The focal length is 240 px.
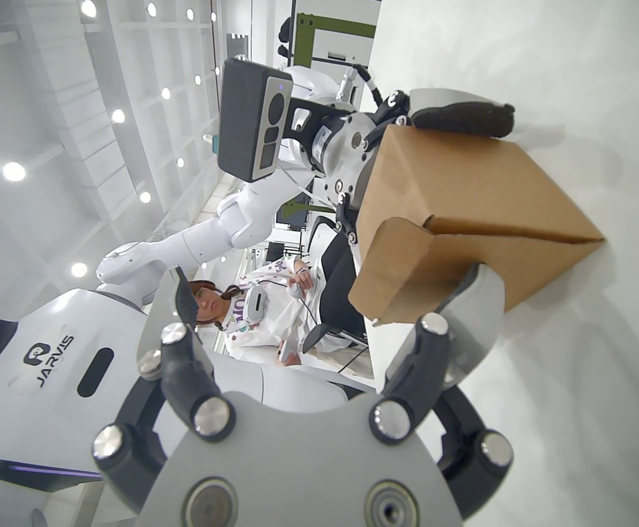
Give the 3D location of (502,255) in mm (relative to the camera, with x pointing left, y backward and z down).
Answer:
(-77, -93, 3)

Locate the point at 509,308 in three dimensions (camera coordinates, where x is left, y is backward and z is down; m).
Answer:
(-0.112, -0.127, 0.034)

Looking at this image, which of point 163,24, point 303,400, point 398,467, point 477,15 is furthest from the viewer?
point 163,24

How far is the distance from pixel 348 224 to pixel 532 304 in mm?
130

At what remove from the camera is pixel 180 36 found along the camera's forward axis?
488.3 cm

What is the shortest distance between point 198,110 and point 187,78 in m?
0.705

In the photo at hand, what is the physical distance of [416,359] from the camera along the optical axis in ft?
0.223

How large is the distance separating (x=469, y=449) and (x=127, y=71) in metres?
6.093

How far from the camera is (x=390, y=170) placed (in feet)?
0.403

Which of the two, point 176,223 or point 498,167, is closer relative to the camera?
point 498,167

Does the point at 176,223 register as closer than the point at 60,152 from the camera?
No

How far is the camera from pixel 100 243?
4.128m

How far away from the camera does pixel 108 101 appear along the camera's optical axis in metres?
4.010

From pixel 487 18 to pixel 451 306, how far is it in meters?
0.215

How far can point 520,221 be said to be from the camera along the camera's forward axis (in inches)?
3.42

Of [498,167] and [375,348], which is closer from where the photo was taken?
[498,167]

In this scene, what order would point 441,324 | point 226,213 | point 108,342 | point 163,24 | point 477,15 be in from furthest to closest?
point 163,24, point 226,213, point 108,342, point 477,15, point 441,324

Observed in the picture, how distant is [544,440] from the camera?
9.8cm

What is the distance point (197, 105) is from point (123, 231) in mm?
3627

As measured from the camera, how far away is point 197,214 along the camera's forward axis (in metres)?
6.216

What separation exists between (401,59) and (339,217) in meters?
0.270

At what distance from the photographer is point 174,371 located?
0.066m

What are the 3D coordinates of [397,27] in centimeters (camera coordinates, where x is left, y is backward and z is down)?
(-12.4, -32.5, -32.0)
